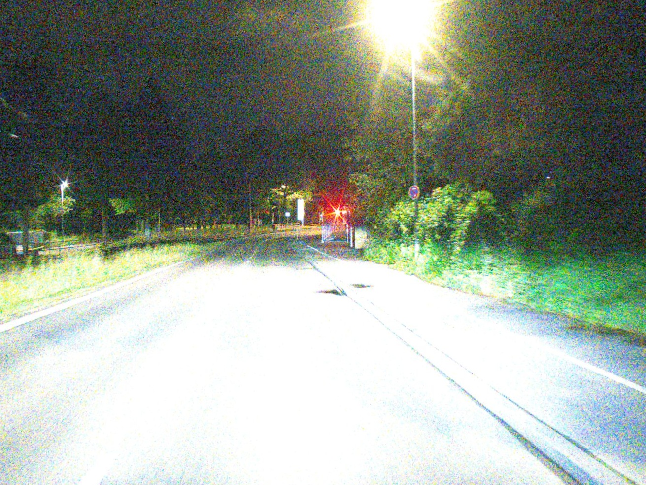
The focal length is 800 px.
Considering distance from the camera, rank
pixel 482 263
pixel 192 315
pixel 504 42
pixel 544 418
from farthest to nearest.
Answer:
pixel 482 263 > pixel 504 42 > pixel 192 315 > pixel 544 418

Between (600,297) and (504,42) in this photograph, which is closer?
(600,297)

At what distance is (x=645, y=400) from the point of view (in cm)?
667

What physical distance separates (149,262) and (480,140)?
1776 cm

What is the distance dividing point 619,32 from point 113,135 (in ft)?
193

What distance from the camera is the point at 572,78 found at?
51.8 ft

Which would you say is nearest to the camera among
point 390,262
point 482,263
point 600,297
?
point 600,297

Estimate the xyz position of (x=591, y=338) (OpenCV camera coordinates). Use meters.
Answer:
(3.37, 1.14, 10.14)

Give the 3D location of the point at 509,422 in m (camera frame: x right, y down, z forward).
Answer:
(1.51, 1.38, 6.53)

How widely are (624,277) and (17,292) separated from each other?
1109cm

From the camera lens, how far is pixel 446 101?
1841 centimetres

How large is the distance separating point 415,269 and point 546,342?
15.2m

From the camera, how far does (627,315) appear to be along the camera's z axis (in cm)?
1111

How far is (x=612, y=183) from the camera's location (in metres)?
13.4

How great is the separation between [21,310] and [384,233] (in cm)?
2364

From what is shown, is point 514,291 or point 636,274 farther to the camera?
point 514,291

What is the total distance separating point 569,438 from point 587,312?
7388 millimetres

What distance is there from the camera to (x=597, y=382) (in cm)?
752

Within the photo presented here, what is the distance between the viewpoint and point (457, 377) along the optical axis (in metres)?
8.46

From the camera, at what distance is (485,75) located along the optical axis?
60.3ft

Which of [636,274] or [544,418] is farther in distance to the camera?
[636,274]

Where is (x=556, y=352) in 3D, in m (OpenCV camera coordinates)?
(2.67, 1.19, 9.25)

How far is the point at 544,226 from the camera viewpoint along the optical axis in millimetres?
13940
